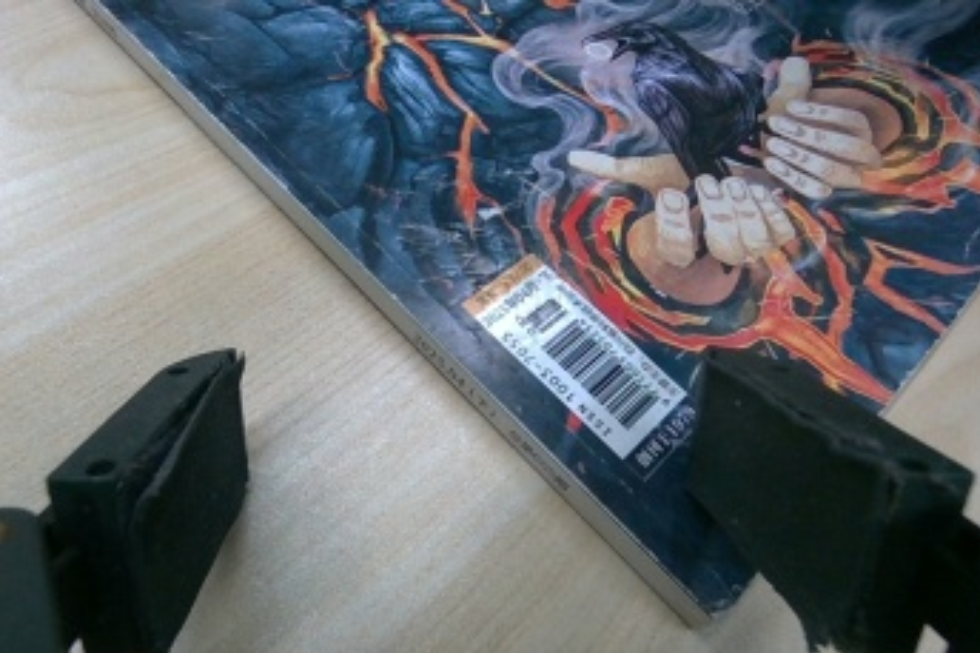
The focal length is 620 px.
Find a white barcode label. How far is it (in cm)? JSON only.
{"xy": [534, 312], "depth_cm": 11.7}
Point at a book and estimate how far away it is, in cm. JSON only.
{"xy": [613, 186], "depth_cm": 13.6}
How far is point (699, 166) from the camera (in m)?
0.142
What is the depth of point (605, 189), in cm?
13.5
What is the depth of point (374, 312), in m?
0.124
